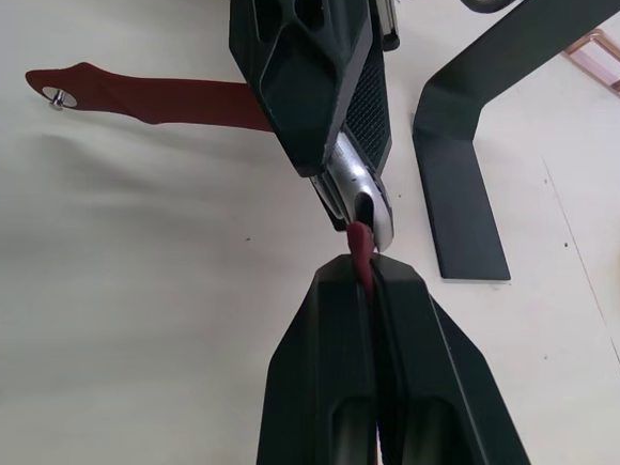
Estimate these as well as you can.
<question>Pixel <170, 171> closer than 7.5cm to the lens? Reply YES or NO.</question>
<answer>NO</answer>
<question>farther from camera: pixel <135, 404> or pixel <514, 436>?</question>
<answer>pixel <135, 404></answer>
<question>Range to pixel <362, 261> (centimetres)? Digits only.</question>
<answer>8.0</answer>
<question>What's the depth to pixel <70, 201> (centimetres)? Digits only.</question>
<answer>14.4</answer>
